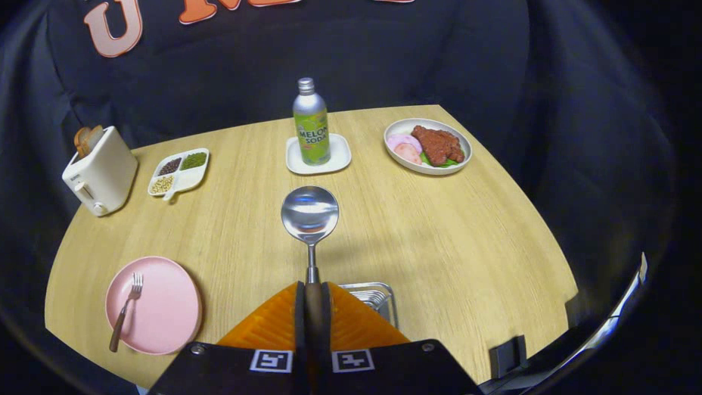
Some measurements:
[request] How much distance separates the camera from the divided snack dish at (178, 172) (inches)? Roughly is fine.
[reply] About 19 in
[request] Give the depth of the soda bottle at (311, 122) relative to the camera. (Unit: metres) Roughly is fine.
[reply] About 0.42 m
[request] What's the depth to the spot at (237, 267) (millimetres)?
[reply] About 333 mm
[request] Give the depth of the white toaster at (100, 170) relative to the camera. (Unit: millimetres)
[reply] About 328 mm
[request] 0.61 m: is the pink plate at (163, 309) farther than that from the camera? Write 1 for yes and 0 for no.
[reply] 0
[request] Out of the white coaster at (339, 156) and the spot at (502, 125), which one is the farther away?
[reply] The spot at (502, 125)
